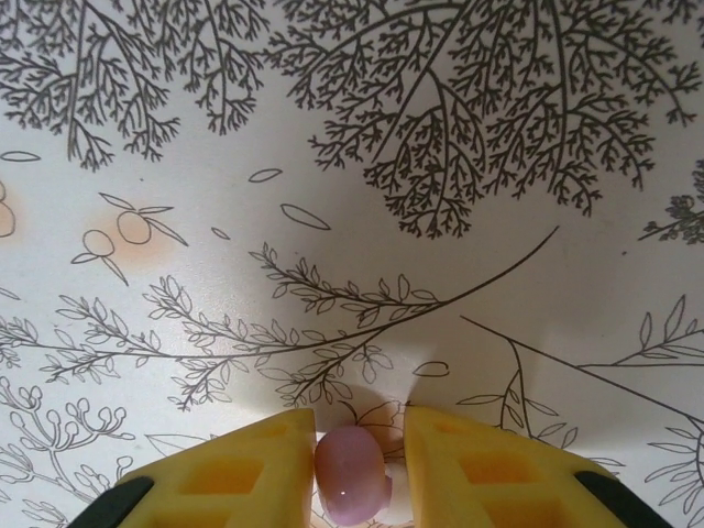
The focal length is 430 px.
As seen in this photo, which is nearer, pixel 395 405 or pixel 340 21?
pixel 340 21

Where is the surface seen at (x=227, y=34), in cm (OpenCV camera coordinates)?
(-1.9, -3.4, 6.3)

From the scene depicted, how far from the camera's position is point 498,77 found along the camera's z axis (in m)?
0.061

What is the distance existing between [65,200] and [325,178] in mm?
50

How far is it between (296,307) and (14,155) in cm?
5.8

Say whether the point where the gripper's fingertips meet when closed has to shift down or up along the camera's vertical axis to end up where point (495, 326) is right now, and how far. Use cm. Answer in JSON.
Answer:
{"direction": "up", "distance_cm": 2.4}

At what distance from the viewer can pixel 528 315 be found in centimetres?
7.7

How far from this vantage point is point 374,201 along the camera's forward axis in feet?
0.235

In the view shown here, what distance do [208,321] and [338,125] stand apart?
47 mm

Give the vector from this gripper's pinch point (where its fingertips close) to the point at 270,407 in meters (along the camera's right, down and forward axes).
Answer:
(-0.020, -0.004, 0.002)

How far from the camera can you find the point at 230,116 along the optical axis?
0.069 meters

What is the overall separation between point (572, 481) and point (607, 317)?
1.15 inches

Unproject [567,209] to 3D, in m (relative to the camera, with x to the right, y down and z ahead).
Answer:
(0.034, -0.009, 0.068)

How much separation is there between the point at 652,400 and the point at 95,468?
13.4cm

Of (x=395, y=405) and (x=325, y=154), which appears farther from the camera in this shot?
(x=395, y=405)

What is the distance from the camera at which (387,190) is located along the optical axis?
0.231 ft

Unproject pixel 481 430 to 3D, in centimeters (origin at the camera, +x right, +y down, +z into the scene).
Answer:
(2.3, 3.0, 7.7)

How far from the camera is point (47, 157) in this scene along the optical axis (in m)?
0.076

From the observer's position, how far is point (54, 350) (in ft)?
0.317

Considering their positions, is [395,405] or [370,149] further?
[395,405]

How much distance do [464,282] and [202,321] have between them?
52mm

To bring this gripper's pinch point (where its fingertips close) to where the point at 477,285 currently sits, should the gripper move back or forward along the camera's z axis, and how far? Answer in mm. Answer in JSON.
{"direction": "back", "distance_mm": 18}

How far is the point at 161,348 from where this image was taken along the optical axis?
92 millimetres

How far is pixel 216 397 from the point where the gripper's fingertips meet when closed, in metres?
0.033

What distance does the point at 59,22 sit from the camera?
0.066 meters
